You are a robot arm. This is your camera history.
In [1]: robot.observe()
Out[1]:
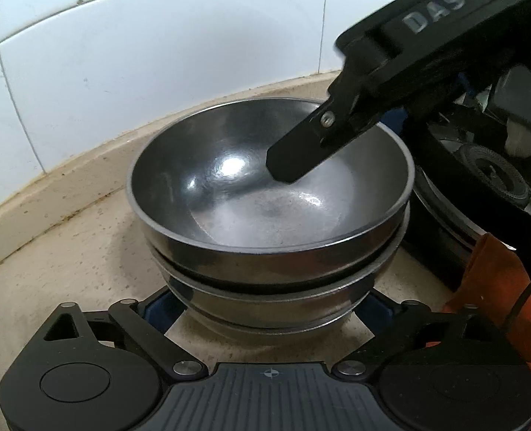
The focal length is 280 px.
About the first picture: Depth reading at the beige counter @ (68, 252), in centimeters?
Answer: 17.5 cm
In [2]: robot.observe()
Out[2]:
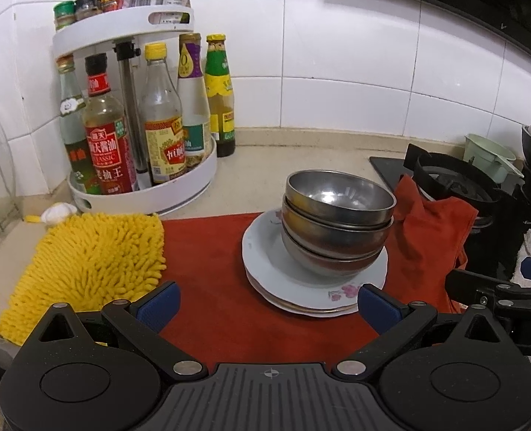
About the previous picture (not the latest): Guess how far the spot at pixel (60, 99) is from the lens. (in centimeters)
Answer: 17.7 cm
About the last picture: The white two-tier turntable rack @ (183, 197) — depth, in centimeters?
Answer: 35.4 cm
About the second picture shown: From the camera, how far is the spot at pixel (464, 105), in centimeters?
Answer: 41.4 cm
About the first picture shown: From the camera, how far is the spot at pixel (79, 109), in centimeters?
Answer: 19.6 cm
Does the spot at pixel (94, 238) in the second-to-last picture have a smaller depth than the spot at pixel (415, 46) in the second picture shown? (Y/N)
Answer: Y
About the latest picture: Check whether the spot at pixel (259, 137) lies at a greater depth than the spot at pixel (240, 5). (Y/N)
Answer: Y
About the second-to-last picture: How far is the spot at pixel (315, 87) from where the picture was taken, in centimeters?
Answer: 34.6 cm
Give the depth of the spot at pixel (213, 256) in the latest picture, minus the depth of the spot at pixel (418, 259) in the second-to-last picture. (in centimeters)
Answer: 10.8 cm
